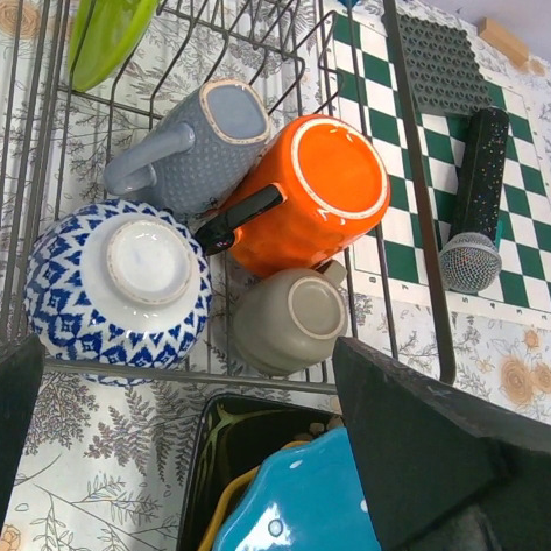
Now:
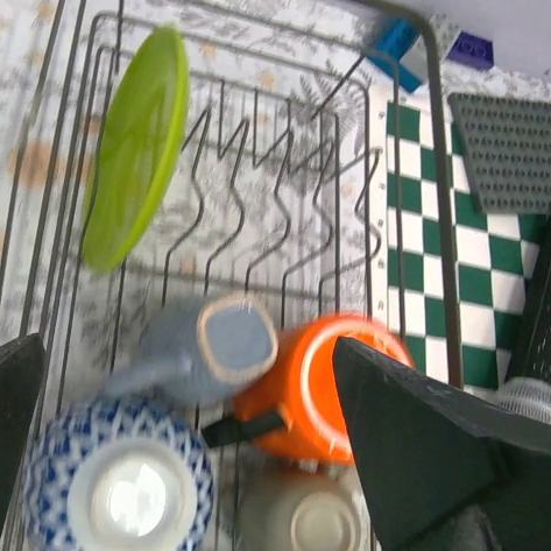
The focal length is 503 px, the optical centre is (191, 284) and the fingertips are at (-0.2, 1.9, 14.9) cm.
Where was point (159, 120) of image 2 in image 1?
out of view
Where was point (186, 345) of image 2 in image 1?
[188, 121]
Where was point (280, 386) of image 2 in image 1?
[272, 169]
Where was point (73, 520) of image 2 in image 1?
[87, 276]
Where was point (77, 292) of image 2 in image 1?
[66, 134]
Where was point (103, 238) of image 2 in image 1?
[89, 56]
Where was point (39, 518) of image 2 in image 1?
[48, 288]
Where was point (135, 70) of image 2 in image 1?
out of view
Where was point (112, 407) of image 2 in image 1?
[113, 200]
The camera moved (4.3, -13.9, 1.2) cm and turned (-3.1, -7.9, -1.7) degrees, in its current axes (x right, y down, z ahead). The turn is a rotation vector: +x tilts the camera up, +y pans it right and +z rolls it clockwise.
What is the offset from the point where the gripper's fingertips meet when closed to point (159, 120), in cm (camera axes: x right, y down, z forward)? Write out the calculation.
Match in image 1: out of view, so can't triangulate
Depth by eye ≈ 27.2 cm
Right of the camera = (x - centre x) · depth / focal length = (159 - 191) · 27.2 / 503 = -1.7 cm
Down from the camera = (y - centre y) · depth / focal length = (120 - 284) · 27.2 / 503 = -8.9 cm
Offset = (right, down, depth) - fingertips = (-1.7, -8.9, 27.2) - (-0.2, 1.9, 14.9) = (-1.5, -10.8, 12.3) cm
Between the fingers? no
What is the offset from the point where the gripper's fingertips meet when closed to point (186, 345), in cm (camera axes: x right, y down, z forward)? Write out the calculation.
Match in image 1: (188, 121)
Lens distortion: small
Without the rotation = (188, 121) rotated by (3.1, 7.9, 1.7) degrees = (264, 90)
Disparity in y = 90 - 345 = -255 px
Pixels from centre = 90 - 284 = -194 px
Depth = (focal length · move down - pixels from centre · move ahead) / disparity = (503 · (-13.9) - (-194) · 1.2) / (-255) = (-6991.7 - (-232.8)) / (-255) = -6758.9 / (-255) = 26.5 cm
Right of the camera = (x - centre x) · depth / focal length = (186 - 191) · 26.5 / 503 = -0.3 cm
Down from the camera = (y - centre y) · depth / focal length = (345 - 284) · 26.5 / 503 = 3.2 cm
Offset = (right, down, depth) - fingertips = (-0.3, 3.2, 26.5) - (-0.2, 1.9, 14.9) = (-0.1, 1.3, 11.6) cm
Between the fingers? no
